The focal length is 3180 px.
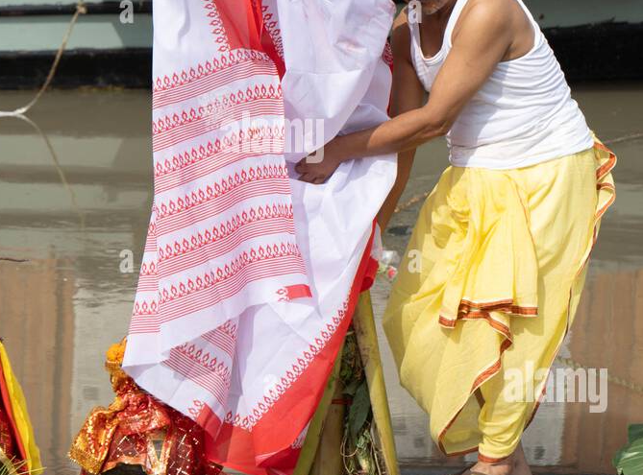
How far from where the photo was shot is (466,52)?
7.81m

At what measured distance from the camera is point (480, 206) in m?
7.94

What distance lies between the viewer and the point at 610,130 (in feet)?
62.4

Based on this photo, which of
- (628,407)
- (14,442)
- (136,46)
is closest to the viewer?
(14,442)

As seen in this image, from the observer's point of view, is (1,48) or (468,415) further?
(1,48)

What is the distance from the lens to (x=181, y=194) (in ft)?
25.9

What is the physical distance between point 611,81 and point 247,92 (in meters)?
14.7

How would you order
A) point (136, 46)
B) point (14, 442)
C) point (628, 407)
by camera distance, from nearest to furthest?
point (14, 442), point (628, 407), point (136, 46)

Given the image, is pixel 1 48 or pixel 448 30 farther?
pixel 1 48

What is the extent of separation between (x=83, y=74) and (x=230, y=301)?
1488 centimetres

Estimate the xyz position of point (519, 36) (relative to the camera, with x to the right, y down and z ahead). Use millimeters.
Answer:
(495, -503, 7966)

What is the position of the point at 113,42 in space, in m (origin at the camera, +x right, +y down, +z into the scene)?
(-1.45, -1.36, 22.16)

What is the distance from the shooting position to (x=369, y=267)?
810cm

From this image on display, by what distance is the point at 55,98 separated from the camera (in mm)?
22335

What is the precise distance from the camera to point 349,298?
792cm

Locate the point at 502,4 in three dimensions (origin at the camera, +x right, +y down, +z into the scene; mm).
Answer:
(446, -576, 7851)

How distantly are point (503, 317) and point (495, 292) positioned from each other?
10cm

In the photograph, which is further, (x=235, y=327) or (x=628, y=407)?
(x=628, y=407)

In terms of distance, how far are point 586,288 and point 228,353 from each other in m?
4.68

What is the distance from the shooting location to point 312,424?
8.01 meters

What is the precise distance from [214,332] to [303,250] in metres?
0.30

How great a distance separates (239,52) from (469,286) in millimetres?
826

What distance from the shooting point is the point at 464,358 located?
25.7 feet
